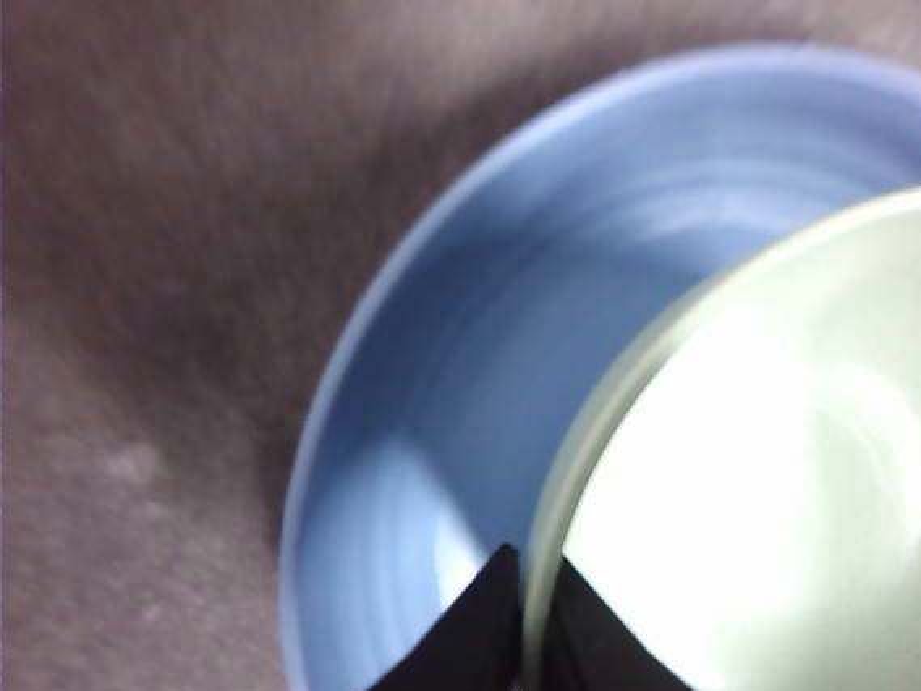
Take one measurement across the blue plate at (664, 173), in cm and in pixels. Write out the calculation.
Real size ≈ 15.4 cm
Edge pixels: (283, 532), (891, 66)
Size in pixels = √((891 - 283)² + (532 - 66)²) = 766 px
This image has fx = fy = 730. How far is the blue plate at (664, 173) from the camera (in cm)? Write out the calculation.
Depth = focal length × real size / size in pixels = 730 × 15.4 / 766 = 14.7 cm
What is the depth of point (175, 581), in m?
0.149
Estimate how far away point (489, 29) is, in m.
0.154
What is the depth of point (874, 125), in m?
0.155
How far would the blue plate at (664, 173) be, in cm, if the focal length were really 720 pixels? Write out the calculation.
Depth = focal length × real size / size in pixels = 720 × 15.4 / 766 = 14.5 cm
